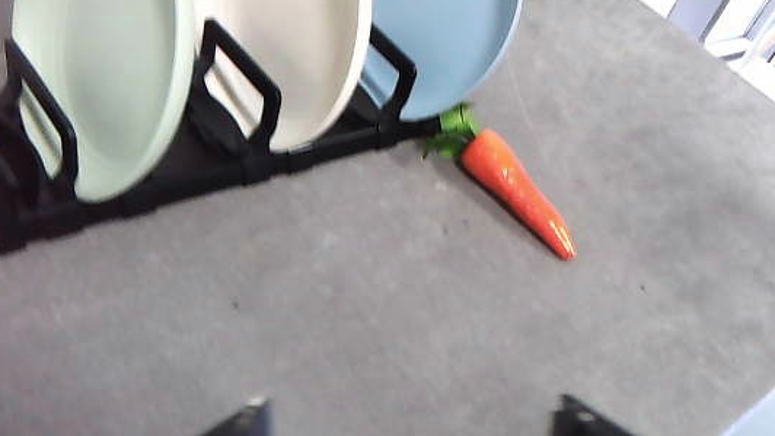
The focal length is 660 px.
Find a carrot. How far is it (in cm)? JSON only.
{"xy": [485, 156], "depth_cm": 59.5}
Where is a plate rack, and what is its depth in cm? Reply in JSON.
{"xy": [29, 204], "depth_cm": 42.8}
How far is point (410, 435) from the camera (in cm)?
41.7
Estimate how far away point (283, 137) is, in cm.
51.1
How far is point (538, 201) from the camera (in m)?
0.58
